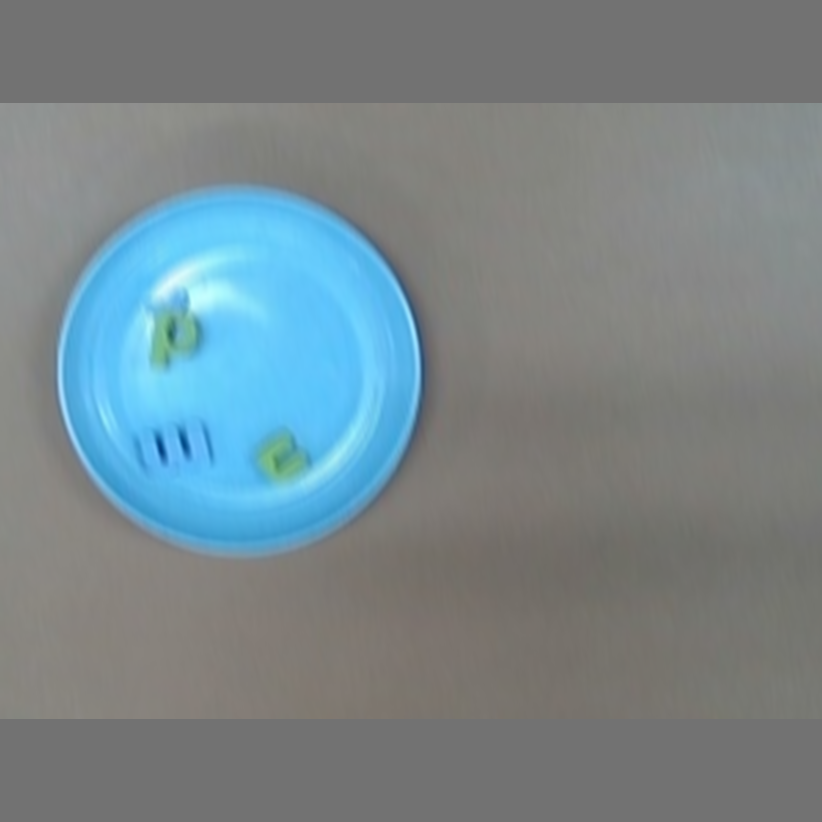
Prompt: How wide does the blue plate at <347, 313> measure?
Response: I'd say 202 mm.

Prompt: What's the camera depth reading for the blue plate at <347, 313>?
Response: About 602 mm from the camera.

